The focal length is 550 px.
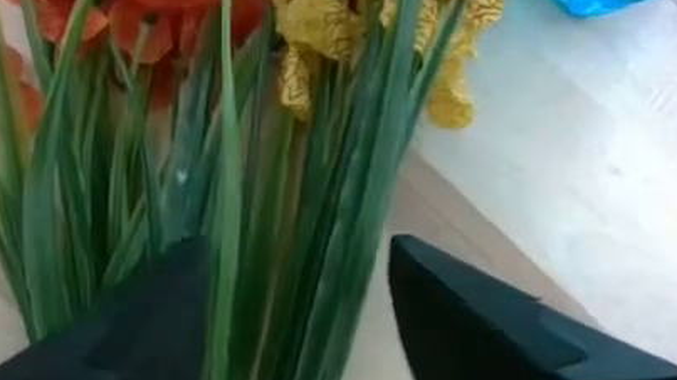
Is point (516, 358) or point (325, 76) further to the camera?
point (325, 76)

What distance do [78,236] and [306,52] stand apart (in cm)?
6.2

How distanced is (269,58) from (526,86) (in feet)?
0.241

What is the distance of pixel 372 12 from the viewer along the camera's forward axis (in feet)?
0.358

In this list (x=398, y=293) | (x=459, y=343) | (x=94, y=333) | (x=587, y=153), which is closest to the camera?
(x=94, y=333)

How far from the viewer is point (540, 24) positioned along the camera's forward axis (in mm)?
156

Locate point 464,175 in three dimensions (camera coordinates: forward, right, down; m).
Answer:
(0.145, 0.031, -0.004)

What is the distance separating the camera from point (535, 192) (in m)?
0.146

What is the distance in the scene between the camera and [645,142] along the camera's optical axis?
153 mm

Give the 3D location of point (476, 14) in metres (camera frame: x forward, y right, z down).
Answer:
(0.109, 0.026, -0.034)

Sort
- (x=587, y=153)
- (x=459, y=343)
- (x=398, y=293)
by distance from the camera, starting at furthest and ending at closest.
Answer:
1. (x=587, y=153)
2. (x=398, y=293)
3. (x=459, y=343)

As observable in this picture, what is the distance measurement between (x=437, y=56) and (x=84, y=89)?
0.236ft

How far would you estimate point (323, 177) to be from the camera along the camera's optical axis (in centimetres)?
11.5

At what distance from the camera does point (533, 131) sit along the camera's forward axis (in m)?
0.150

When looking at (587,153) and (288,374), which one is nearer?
(288,374)

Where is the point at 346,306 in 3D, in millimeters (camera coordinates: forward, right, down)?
(112, 1, 23)

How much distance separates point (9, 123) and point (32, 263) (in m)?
0.031

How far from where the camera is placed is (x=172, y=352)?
7.4 centimetres

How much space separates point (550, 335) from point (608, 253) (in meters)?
0.084

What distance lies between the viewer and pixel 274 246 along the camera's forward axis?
0.385ft

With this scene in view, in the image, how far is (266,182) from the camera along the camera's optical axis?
117 millimetres

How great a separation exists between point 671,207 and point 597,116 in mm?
28

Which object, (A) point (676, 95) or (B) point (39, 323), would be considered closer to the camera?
(B) point (39, 323)
